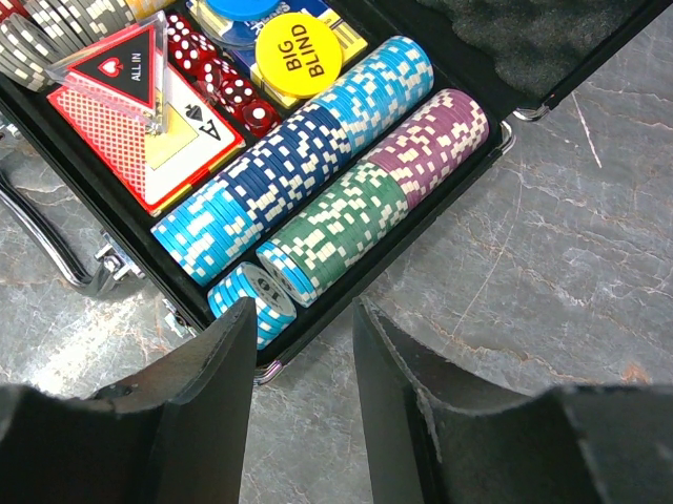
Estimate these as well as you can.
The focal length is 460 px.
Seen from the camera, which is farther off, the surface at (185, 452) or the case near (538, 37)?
The case near (538, 37)

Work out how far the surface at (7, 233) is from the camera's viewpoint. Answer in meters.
Roughly 0.245 m

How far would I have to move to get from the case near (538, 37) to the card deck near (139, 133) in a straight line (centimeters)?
Roughly 21.4 cm

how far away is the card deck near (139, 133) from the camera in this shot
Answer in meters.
Roughly 0.239 m

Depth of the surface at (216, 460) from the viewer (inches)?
Roughly 3.1 in

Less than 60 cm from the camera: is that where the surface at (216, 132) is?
Yes

